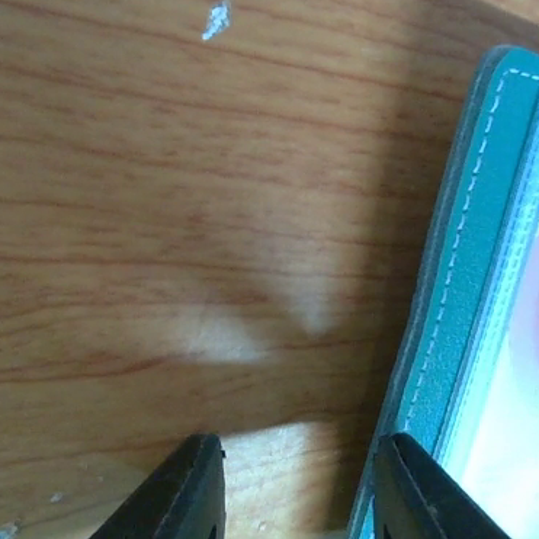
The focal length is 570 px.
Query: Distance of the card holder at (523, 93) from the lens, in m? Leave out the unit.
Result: 0.083
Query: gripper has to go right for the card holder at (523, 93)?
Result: Yes.
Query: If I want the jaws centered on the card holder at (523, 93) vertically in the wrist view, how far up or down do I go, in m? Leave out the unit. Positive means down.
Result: -0.059
